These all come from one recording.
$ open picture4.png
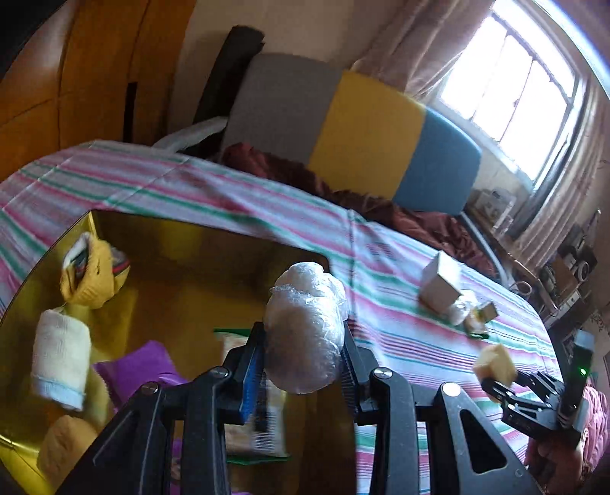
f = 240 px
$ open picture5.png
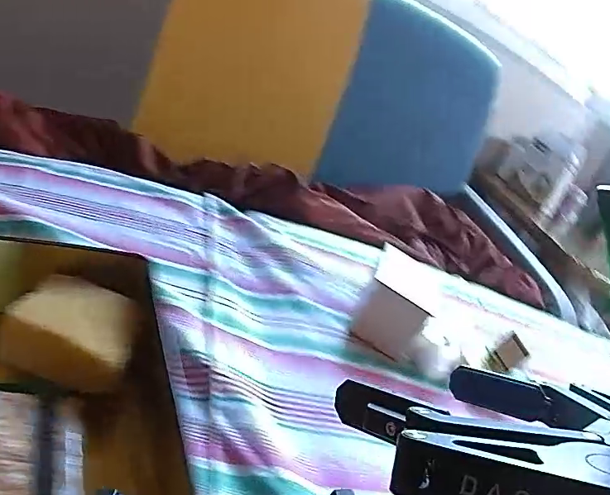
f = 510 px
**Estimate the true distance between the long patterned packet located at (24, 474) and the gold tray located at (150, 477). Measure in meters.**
Approximately 0.06 metres.

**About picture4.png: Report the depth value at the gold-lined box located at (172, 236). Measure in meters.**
The camera is 0.21 metres from the gold-lined box located at (172, 236).

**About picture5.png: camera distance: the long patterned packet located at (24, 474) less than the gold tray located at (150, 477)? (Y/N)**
Y

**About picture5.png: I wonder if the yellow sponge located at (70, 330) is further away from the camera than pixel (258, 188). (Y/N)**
N

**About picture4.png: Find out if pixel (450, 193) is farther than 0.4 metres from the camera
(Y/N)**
Y

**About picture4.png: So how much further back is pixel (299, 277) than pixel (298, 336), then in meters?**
0.02 metres farther.

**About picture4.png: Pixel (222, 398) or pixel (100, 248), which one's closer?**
That's pixel (222, 398).

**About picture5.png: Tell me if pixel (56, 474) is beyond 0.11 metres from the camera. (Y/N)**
Y

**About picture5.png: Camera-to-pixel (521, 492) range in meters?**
Approximately 0.11 metres.

